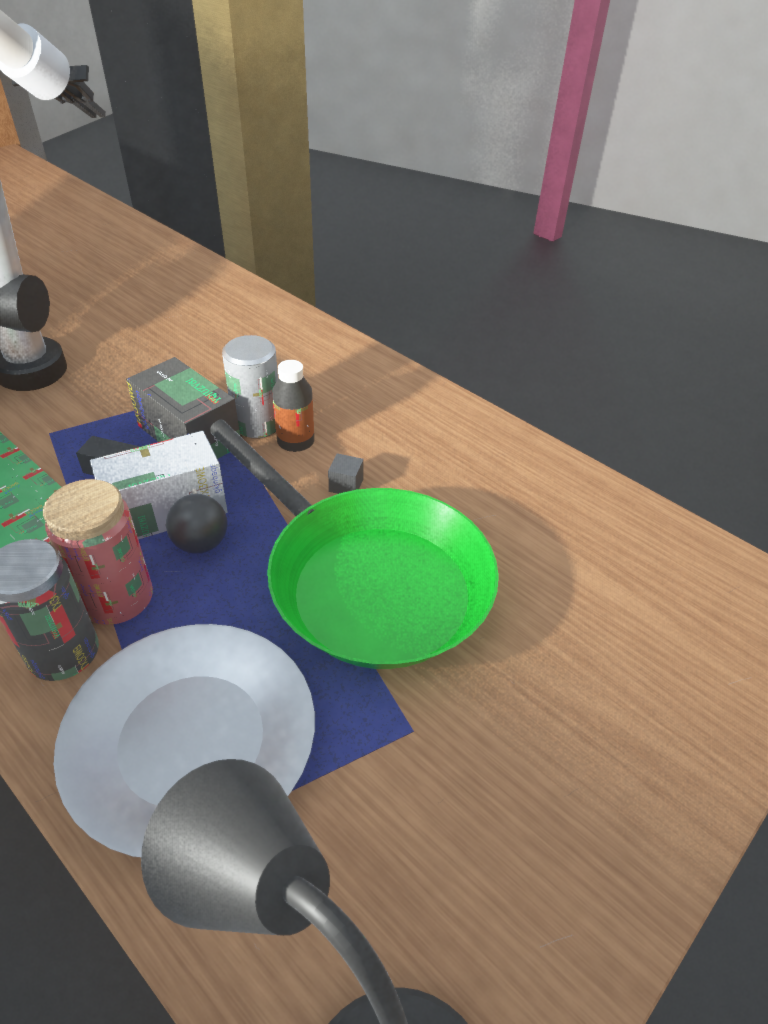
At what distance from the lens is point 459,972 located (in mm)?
544

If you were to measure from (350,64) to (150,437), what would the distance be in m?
3.13

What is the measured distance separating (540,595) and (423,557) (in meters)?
0.14

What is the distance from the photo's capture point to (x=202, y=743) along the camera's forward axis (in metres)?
0.66

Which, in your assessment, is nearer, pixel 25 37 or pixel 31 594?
pixel 31 594

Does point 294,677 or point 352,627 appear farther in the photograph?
point 352,627

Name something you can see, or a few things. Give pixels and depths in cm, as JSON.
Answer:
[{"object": "jar", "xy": [99, 549], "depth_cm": 67.4}]

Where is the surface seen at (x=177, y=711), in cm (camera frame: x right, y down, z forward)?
(-19.3, 18.6, 68.3)

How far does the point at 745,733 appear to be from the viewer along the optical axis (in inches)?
27.15

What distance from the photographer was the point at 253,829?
36.4 cm

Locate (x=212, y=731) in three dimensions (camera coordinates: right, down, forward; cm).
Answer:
(-15.7, 20.1, 67.0)

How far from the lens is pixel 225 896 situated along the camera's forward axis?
13.81 inches

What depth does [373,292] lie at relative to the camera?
270.4 centimetres

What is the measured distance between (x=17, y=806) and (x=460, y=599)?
102.2 centimetres

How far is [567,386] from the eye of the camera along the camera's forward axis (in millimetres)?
2312

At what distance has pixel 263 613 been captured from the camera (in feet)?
2.53

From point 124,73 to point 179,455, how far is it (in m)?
1.78

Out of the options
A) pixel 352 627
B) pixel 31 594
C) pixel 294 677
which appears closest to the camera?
pixel 31 594
